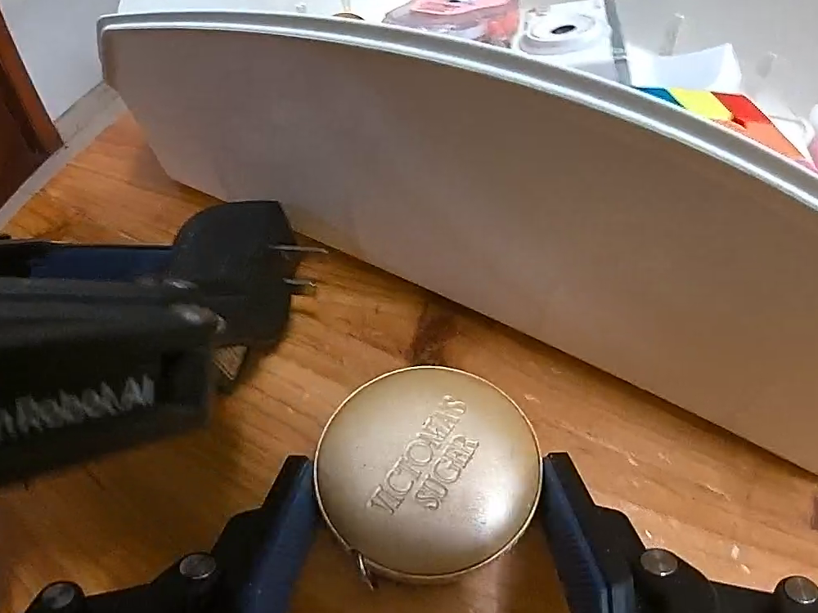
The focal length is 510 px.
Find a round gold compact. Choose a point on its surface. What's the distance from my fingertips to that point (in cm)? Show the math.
Where the fingertips would meet: pixel (434, 474), depth ≈ 12.9 cm
Round gold compact: pixel (429, 460), depth ≈ 11.0 cm
Forward = object depth - fingertip depth = 11.0 - 12.9 = -1.9 cm
Right of the fingertips ≈ -0.1 cm
Down from the fingertips ≈ -0.9 cm
Total distance = √(forward² + right² + down²) = √((-1.9)² + (-0.1)² + (-0.9)²) = 2.1 cm
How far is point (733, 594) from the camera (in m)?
0.070
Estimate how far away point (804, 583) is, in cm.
6.3
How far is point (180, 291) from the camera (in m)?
0.085
